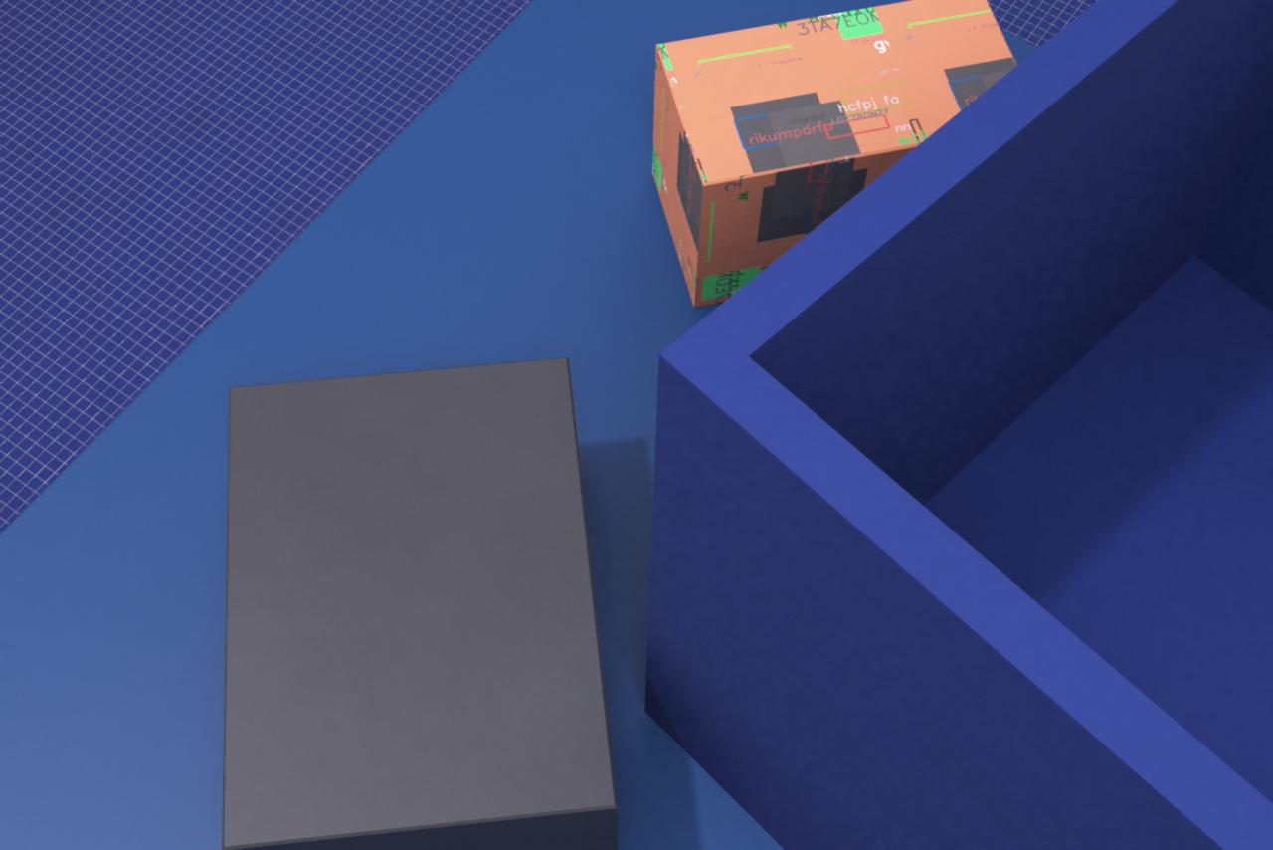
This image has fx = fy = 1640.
Find the real distance, not the image one, between the box at pixel (803,122) and the spot at pixel (626,767). Report lengths in inches. Leave out the unit.
9
How do the spot at pixel (626,767) and the spot at pixel (92,299) compare, which is closer to the camera?
spot at pixel (626,767)
how far apart the spot at pixel (1058,360) and the spot at pixel (92,299)
Report lengths in inches. Leave out the unit.
43
The box at pixel (803,122) or the spot at pixel (292,766), which one's closer?
spot at pixel (292,766)
